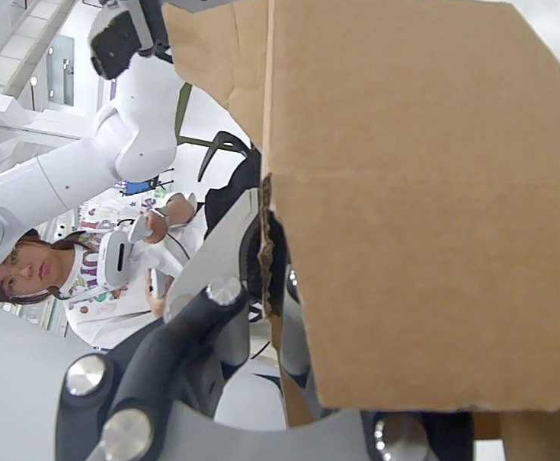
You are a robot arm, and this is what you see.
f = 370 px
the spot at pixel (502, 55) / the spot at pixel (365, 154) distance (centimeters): 5.7
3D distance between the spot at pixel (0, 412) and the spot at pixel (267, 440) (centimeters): 42.9
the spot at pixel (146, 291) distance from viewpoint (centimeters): 99.5
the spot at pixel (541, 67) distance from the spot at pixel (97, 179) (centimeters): 56.2
